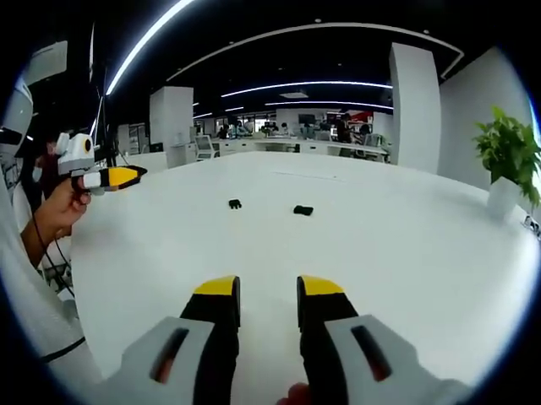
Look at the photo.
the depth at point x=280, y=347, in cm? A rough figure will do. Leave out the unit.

9

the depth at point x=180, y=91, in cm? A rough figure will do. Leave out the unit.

380

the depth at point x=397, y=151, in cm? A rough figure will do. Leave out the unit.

230

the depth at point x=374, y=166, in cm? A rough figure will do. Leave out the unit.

74

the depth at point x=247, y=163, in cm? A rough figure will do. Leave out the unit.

75

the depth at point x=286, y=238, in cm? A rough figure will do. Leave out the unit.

22

